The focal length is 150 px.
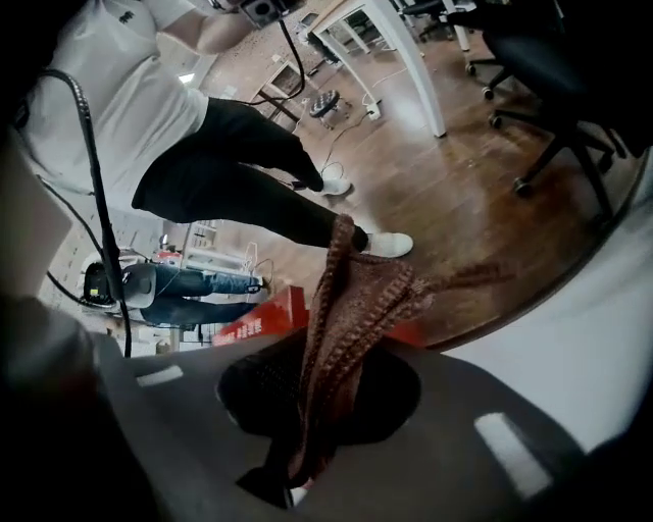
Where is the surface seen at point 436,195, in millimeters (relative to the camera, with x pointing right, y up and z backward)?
(410, 237, -481)

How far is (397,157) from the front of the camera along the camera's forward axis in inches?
23.82

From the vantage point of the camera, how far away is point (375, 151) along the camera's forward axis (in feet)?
2.27

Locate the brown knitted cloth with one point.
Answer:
[358,284]

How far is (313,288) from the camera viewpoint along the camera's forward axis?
826 mm

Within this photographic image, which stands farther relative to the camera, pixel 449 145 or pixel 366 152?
pixel 366 152

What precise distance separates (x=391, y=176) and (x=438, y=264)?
430 millimetres

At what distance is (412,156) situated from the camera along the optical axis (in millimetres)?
555

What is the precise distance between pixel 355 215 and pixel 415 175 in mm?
320

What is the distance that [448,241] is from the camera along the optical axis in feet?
1.44

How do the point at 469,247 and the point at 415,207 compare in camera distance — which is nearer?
the point at 469,247

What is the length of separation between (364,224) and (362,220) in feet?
0.08

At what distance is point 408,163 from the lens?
0.57m

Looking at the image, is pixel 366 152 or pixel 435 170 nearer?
pixel 435 170

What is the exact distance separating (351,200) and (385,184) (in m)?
0.19

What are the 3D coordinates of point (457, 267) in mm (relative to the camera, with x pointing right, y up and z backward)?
(420, -29, -406)

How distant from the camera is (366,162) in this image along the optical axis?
72.0cm

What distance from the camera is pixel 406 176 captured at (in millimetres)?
567

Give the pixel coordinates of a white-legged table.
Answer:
(412, 70)
